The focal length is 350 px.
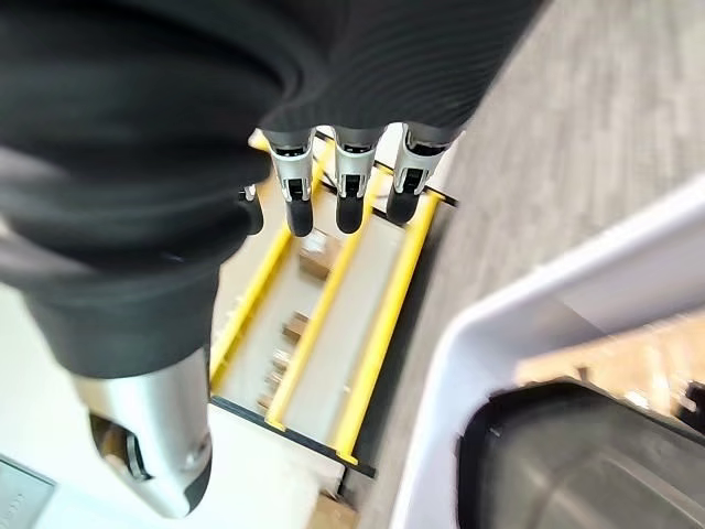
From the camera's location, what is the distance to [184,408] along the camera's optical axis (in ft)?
0.24

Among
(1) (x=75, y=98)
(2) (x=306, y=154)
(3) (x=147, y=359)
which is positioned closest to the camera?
(1) (x=75, y=98)

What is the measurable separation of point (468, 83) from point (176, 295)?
0.246 ft

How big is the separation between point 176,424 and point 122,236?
0.04 m

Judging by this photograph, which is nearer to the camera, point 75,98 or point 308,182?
point 75,98

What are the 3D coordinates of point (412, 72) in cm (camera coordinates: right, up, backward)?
(1.5, 4.2, -7.1)

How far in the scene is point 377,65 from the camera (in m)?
0.07

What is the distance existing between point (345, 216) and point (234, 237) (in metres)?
0.13

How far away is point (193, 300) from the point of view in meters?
0.06

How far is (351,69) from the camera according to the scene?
6.7cm

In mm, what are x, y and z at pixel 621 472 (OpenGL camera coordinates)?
(163, -108, -197)

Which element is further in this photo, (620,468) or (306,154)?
(620,468)

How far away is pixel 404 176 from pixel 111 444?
0.454 feet

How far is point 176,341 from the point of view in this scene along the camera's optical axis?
66 mm

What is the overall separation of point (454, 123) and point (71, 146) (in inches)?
3.49

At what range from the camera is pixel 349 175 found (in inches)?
6.22

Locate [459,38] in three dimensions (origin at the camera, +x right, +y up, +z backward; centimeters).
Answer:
(2.3, 4.5, -6.4)

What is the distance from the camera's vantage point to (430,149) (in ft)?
0.43

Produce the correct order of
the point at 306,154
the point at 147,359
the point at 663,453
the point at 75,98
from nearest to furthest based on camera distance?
the point at 75,98 < the point at 147,359 < the point at 306,154 < the point at 663,453

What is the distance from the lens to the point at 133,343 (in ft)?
0.20

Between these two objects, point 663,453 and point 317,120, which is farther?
point 663,453

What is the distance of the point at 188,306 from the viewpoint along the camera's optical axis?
6.4 centimetres

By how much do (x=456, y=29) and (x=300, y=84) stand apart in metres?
0.03
